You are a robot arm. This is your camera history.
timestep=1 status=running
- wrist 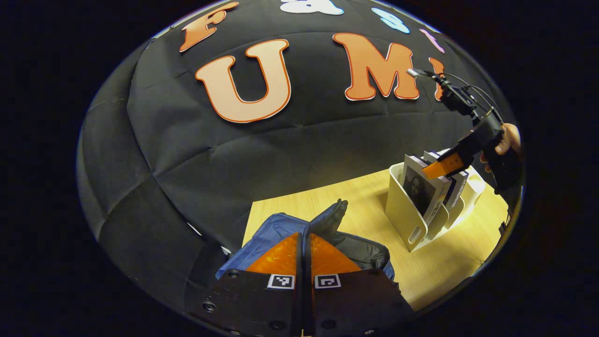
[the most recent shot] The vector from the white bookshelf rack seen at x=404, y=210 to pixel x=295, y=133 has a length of 0.45 m.
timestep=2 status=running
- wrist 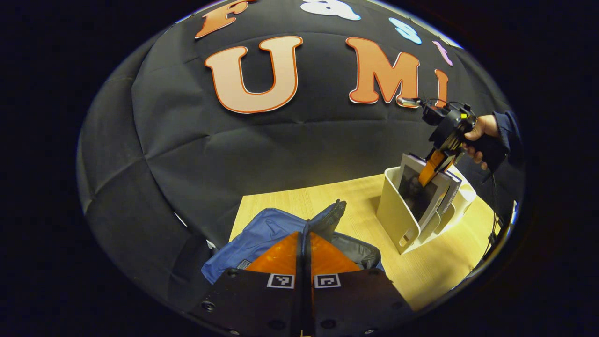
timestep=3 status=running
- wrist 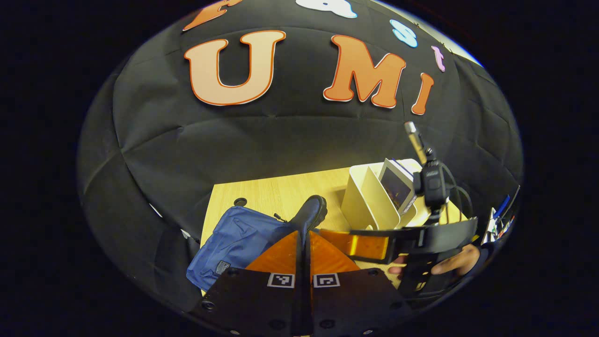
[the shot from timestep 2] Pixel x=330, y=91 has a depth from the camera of 0.41 m.
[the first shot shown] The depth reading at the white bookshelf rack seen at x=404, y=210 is 0.33 m.
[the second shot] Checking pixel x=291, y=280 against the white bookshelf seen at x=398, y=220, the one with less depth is pixel x=291, y=280.
